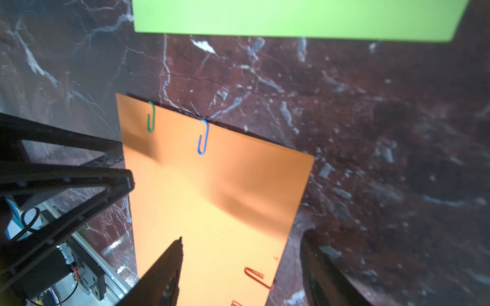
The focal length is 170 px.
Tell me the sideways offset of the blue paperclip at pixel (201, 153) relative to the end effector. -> Left 26 mm.
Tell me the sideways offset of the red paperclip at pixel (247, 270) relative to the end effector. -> Right 4 mm.
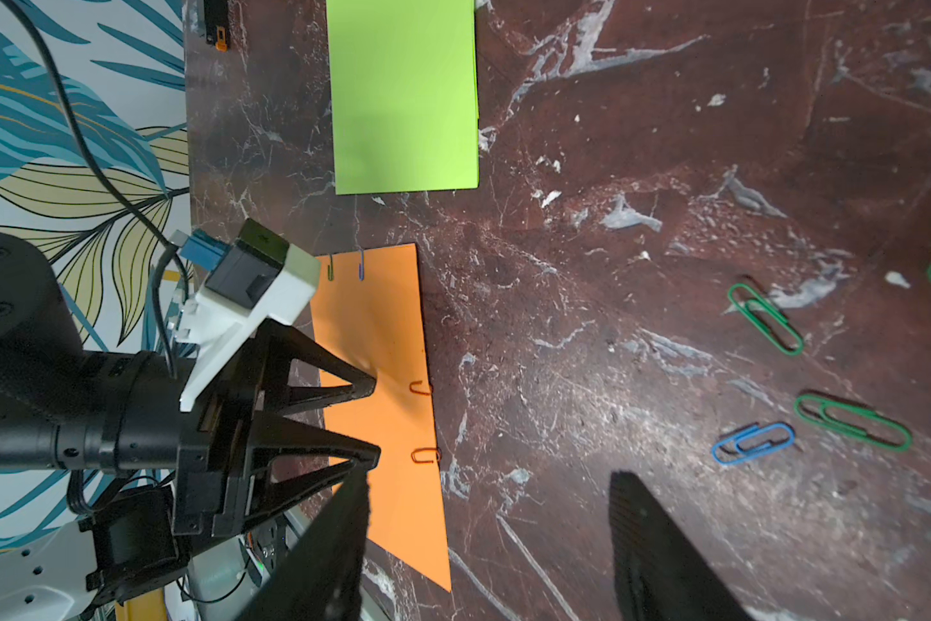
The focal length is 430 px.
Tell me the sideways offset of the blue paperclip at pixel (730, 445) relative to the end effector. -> Right 91 mm.
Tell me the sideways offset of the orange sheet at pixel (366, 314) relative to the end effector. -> Left 91 mm.
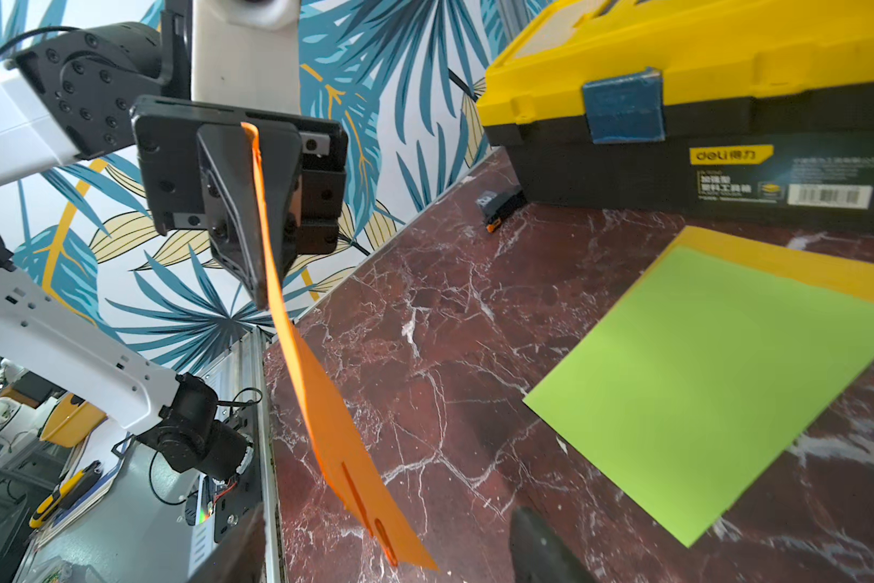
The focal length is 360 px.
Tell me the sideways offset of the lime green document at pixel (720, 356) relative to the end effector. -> Right 263 mm.
